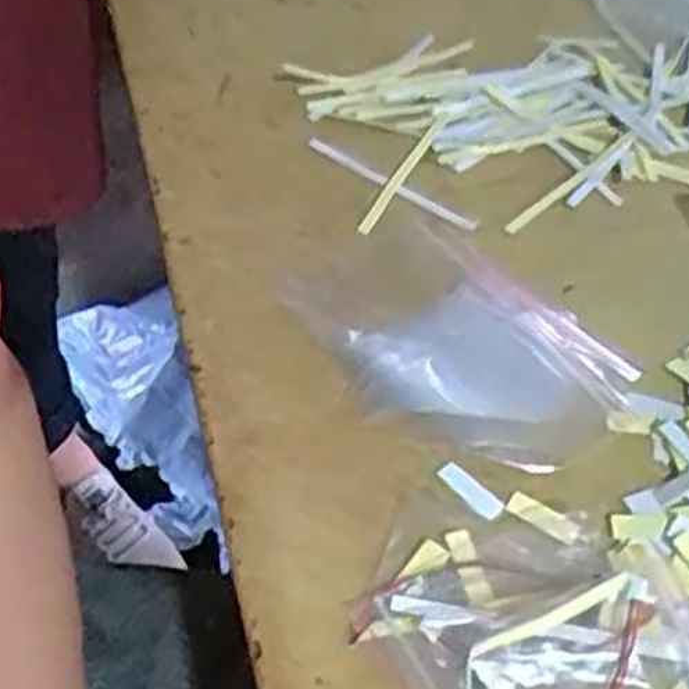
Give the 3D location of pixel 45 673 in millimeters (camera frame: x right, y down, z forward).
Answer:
(-128, 140, 445)

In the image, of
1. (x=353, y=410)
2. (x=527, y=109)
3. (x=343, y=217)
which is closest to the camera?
(x=353, y=410)

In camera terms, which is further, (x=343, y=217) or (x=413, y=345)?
(x=343, y=217)

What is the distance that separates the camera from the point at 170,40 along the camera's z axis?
0.59 m

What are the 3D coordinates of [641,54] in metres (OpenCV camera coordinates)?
(0.173, -0.169, 0.603)

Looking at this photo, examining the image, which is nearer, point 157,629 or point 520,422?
point 520,422

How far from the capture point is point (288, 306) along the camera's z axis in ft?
1.52

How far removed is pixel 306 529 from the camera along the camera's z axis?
39.2cm

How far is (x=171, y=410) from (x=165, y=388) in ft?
0.10

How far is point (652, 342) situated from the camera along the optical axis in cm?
46.6

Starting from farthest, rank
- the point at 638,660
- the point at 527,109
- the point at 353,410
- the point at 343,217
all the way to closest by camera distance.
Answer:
the point at 527,109 → the point at 343,217 → the point at 353,410 → the point at 638,660

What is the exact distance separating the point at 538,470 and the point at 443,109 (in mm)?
234

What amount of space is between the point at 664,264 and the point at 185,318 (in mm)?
231

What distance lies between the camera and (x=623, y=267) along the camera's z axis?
0.50 m

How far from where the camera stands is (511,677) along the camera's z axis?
35.2cm

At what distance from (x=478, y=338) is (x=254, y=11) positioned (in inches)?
10.97

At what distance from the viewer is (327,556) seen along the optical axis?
38.6cm

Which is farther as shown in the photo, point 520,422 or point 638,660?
point 520,422

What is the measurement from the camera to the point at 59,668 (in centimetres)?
44.8

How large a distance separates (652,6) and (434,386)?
1.075 ft

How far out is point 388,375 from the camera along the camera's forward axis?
0.44 meters

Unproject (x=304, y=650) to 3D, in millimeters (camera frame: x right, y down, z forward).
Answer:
(-14, 106, 365)

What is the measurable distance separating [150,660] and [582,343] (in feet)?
0.95
